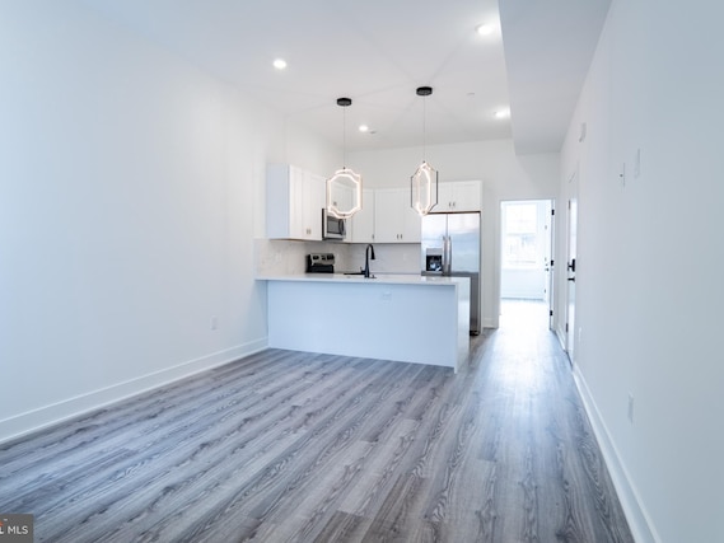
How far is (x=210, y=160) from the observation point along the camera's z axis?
4487 mm

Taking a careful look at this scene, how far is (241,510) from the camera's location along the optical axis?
202 centimetres

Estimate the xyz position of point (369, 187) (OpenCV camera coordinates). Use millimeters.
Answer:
(126, -1453, 7751)

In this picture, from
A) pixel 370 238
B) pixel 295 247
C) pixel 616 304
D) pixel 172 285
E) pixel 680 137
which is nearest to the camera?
pixel 680 137

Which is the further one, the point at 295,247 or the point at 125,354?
the point at 295,247

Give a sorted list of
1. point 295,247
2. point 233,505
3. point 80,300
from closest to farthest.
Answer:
point 233,505, point 80,300, point 295,247

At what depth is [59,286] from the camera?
308cm

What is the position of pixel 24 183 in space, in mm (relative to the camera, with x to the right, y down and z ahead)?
(-2187, -569, 2857)

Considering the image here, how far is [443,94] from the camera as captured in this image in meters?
5.03

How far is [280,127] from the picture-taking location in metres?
5.73

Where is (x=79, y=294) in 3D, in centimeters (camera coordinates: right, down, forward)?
(-206, 17, 322)

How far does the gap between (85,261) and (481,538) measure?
10.2 ft

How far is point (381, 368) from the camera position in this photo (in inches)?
180

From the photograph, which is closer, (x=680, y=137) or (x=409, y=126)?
(x=680, y=137)

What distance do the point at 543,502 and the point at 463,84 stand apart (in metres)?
4.02

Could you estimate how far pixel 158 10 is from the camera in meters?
3.31

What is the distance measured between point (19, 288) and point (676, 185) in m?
3.55

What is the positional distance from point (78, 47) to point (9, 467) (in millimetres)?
2783

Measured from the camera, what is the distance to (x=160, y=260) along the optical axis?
3.93m

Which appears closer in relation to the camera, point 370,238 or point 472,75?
point 472,75

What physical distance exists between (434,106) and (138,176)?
3454mm

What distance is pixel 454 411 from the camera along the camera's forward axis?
3326 mm

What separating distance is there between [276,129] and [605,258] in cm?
418
